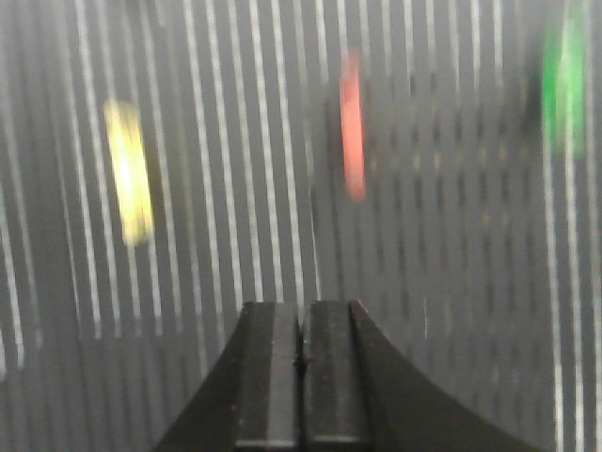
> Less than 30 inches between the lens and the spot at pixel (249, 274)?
Yep.
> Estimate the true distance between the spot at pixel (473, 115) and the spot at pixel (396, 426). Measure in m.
Approx. 0.325 metres.
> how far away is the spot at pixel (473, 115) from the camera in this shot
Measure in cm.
Approx. 35.0 centimetres.
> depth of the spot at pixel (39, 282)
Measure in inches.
Approx. 14.5 inches.
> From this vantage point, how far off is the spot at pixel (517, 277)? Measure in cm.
Approx. 35.9 centimetres.
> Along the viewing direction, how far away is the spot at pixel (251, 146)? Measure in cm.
Approx. 35.7 centimetres.
